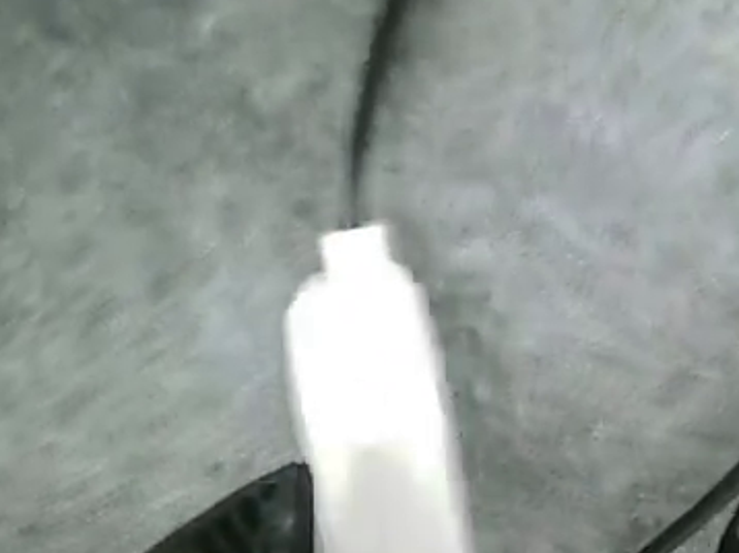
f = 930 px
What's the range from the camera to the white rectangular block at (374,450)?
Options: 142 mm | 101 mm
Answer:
142 mm
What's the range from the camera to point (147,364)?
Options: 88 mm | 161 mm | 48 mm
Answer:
161 mm
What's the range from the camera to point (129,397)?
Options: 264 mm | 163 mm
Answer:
163 mm
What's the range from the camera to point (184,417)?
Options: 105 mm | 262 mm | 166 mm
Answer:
166 mm
